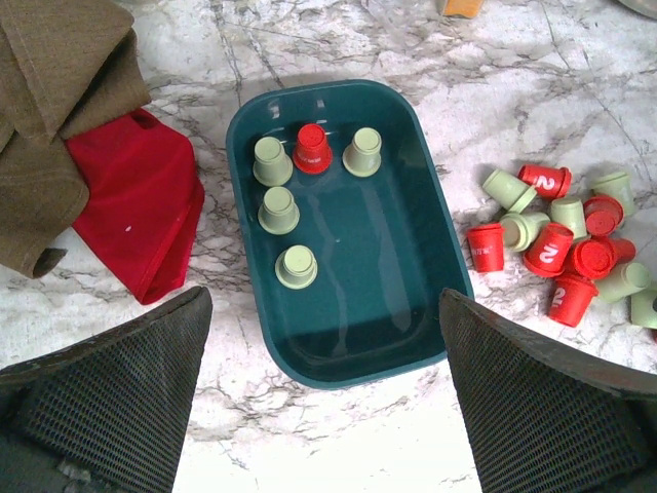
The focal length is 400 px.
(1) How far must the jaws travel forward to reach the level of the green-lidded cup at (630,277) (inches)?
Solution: Around 4.9 in.
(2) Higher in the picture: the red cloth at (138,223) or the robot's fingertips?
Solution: The red cloth at (138,223).
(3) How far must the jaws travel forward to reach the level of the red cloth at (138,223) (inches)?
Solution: Around 6.3 in.
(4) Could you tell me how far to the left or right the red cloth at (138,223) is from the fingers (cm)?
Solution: 16.0 cm left.
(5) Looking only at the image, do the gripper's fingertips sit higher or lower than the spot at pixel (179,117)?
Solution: Lower.
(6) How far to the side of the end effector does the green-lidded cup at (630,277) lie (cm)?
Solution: 27.6 cm right.
